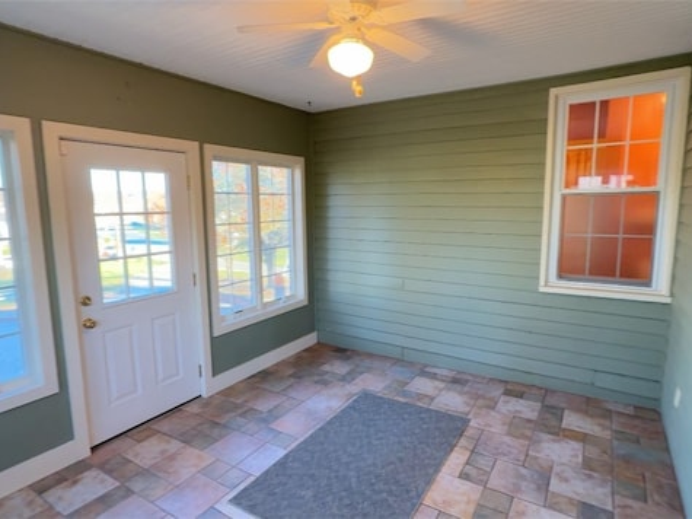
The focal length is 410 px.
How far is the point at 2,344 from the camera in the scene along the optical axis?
7.62ft

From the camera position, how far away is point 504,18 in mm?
2247

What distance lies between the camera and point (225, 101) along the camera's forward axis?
3.49m

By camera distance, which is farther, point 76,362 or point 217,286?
point 217,286

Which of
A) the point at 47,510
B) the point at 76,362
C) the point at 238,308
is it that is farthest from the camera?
the point at 238,308

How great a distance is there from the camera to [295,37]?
2.41m

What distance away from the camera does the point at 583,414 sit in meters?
3.19

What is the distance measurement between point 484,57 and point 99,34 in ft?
7.99

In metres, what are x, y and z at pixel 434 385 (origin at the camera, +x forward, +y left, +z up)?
(3.73, -0.80, -1.14)

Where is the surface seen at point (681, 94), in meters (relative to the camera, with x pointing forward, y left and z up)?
(2.89, -2.32, 1.14)

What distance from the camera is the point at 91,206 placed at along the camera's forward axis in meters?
2.65

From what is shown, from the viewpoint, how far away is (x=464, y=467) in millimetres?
2570

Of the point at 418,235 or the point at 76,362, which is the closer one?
the point at 76,362

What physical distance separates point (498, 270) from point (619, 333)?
3.34 ft

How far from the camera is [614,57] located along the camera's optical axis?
2.90 metres

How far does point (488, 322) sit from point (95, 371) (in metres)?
3.20

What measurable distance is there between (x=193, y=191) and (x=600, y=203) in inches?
130

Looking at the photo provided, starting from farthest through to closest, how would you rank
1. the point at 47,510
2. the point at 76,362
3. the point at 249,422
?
1. the point at 249,422
2. the point at 76,362
3. the point at 47,510

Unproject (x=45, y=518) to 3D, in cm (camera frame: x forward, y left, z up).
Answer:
(214, 159, -137)

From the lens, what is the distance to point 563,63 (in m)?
3.00

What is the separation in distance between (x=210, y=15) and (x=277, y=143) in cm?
197

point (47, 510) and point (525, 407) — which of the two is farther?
point (525, 407)

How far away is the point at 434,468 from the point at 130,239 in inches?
101
